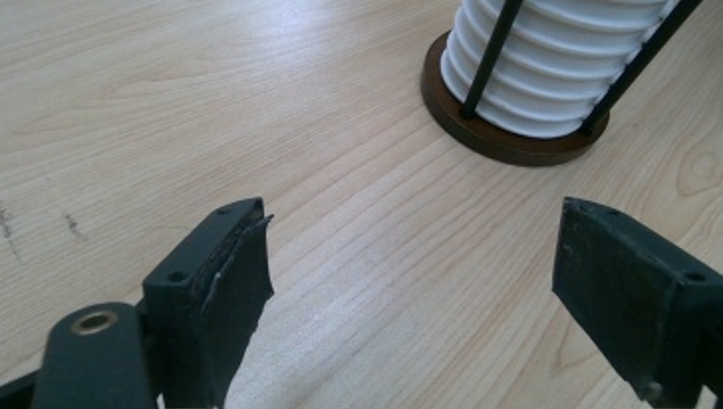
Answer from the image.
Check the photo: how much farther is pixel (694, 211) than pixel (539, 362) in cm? around 5.0 cm
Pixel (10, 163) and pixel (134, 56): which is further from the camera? pixel (134, 56)
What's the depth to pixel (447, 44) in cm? around 23.1 cm
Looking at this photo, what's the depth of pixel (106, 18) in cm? around 25.2 cm
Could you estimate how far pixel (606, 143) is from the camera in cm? around 23.8 cm
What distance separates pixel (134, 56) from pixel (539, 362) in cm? around 25.2 cm
